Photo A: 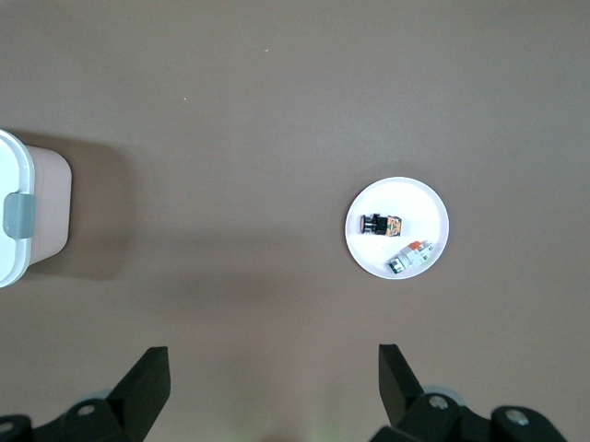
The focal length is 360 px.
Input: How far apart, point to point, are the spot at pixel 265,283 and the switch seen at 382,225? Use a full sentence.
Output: Measured in 3D, the distance from the spot at pixel 265,283 to the switch seen at 382,225 is 0.239m.
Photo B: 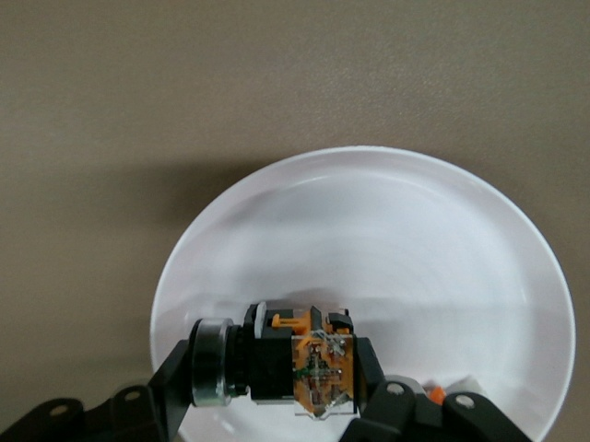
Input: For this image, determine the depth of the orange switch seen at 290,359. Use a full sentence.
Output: From the lens, the orange switch seen at 290,359 is about 0.134m away.
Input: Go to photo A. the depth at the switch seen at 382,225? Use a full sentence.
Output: By my estimate, the switch seen at 382,225 is 0.627m from the camera.
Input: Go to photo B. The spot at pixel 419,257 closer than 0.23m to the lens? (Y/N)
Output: Y
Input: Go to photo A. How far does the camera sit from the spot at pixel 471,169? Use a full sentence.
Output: The spot at pixel 471,169 appears at a camera distance of 0.637m.
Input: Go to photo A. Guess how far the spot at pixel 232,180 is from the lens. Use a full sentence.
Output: In camera coordinates, the spot at pixel 232,180 has a depth of 0.646m.
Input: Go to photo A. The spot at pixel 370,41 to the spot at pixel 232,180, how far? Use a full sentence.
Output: The distance separating the spot at pixel 370,41 and the spot at pixel 232,180 is roughly 0.341m.
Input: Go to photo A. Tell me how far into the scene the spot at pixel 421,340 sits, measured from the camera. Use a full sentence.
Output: The spot at pixel 421,340 lies at roughly 0.676m from the camera.
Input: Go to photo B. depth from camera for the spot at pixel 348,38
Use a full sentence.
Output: By my estimate, the spot at pixel 348,38 is 0.147m from the camera.
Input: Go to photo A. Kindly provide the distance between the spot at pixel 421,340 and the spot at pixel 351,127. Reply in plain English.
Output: Straight-line distance, the spot at pixel 421,340 to the spot at pixel 351,127: 0.420m.
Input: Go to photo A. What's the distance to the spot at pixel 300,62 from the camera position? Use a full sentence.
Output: The camera is separated from the spot at pixel 300,62 by 0.620m.
